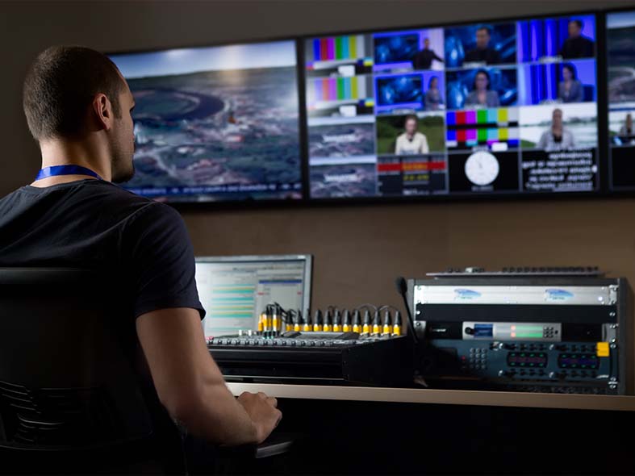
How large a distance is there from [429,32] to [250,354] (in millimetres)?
1661

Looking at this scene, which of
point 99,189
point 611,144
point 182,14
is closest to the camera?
point 99,189

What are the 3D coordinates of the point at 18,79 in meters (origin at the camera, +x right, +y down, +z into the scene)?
(-1.36, -0.72, 3.70)

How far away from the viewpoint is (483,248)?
3.13 metres

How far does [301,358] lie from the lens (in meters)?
1.97

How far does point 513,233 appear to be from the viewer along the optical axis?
3.11m

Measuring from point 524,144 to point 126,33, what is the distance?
1805 mm

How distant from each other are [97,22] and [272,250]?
132cm

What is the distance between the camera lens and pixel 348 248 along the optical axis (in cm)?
330

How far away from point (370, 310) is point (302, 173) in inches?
24.2

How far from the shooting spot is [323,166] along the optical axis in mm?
3248

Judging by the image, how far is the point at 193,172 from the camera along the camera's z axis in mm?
3408

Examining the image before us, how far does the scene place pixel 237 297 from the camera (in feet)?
8.71

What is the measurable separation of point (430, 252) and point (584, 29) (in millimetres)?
1006

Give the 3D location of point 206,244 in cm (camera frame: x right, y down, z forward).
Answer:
(-48, 3, 347)

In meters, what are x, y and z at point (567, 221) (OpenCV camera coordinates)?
(0.94, -0.06, 3.04)

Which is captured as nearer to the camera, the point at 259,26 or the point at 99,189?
the point at 99,189

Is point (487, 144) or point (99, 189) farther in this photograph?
point (487, 144)

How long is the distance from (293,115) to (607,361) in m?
1.67

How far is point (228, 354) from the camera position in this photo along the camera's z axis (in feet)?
6.76

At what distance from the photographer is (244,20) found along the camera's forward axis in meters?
3.44

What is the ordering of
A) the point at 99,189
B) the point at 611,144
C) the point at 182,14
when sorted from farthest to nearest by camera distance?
the point at 182,14
the point at 611,144
the point at 99,189
